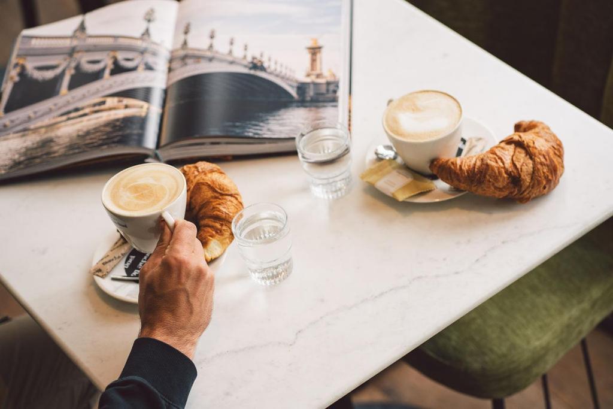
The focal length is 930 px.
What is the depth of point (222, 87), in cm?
120.5
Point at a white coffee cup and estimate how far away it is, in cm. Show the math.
Position in the image: (148, 221)
Opposite edges: (118, 229), (186, 191)
Apparent size = √((186 - 118)² + (229 - 191)²) = 78 px
Real size ≈ 8.1 cm
Distance = focal length × real size / apparent size = 930 × 8.1 / 78 = 96.6 cm
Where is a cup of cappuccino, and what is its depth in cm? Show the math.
Position in the image: (145, 202)
Opposite edges: (121, 232), (173, 166)
Apparent size = √((173 - 121)² + (232 - 166)²) = 84 px
Real size ≈ 8.8 cm
Distance = focal length × real size / apparent size = 930 × 8.8 / 84 = 97.4 cm
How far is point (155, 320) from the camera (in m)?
0.92
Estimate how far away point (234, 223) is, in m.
1.01
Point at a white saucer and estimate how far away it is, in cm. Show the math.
Position in the image: (440, 185)
Opposite edges: (366, 167), (496, 141)
Apparent size = √((496 - 366)² + (167 - 141)²) = 133 px
Real size ≈ 15.5 cm
Distance = focal length × real size / apparent size = 930 × 15.5 / 133 = 108.4 cm
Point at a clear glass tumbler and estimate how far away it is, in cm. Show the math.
Position in the image: (264, 242)
Opposite edges: (254, 204), (275, 283)
Apparent size = √((275 - 254)² + (283 - 204)²) = 82 px
Real size ≈ 8.7 cm
Distance = focal length × real size / apparent size = 930 × 8.7 / 82 = 98.7 cm
